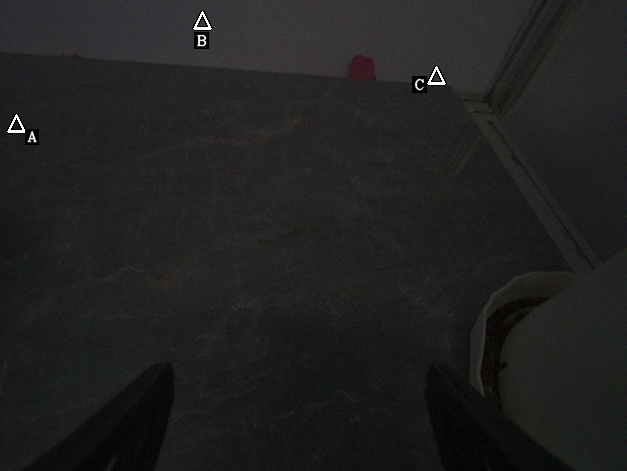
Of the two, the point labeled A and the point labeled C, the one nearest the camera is the point labeled A.
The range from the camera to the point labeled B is 31.9 cm.
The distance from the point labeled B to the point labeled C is 30.2 cm.
